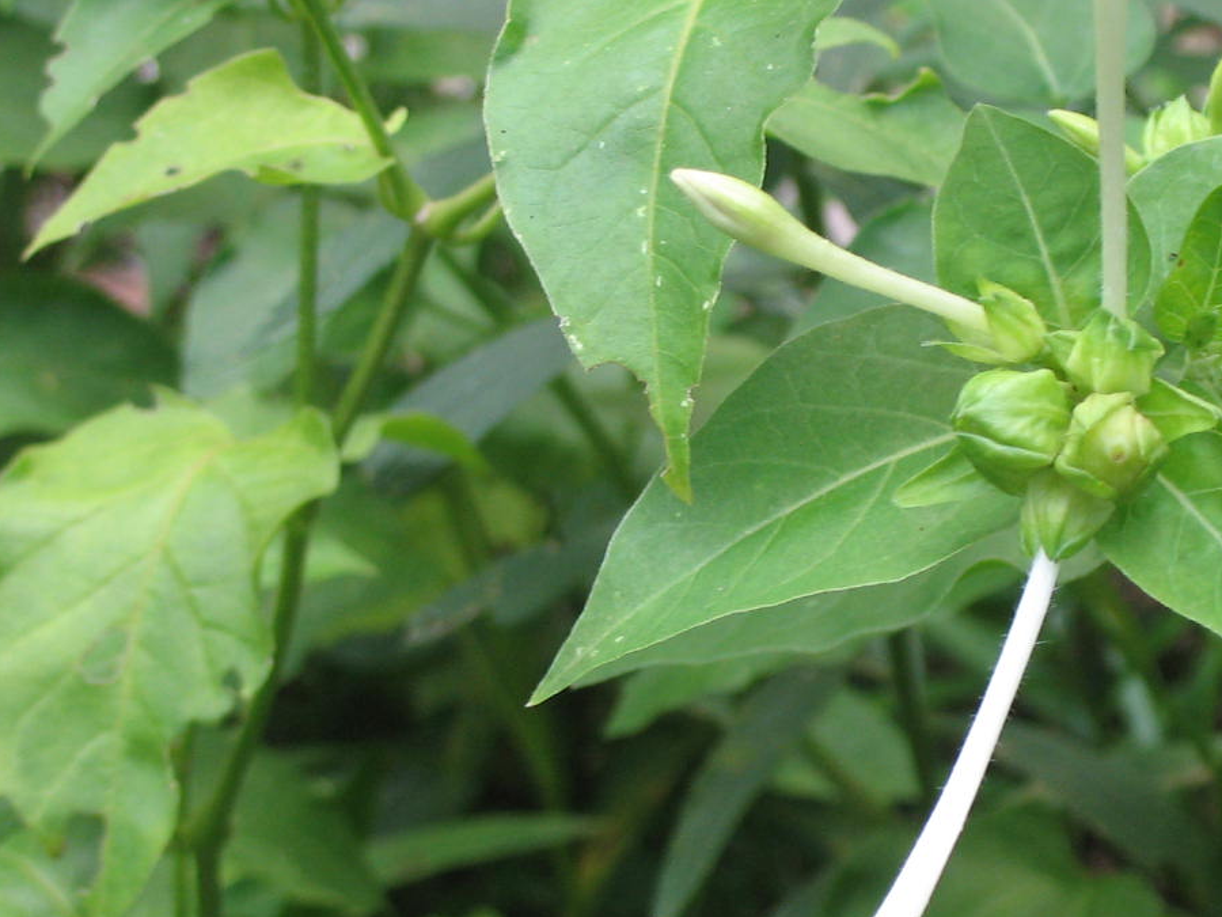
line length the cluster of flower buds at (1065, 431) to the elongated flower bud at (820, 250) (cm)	2.8
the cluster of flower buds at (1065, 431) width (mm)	21
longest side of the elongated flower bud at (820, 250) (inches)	1.3
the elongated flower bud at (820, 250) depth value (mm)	254
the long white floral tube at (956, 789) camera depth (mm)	241
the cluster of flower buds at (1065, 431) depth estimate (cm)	24.9
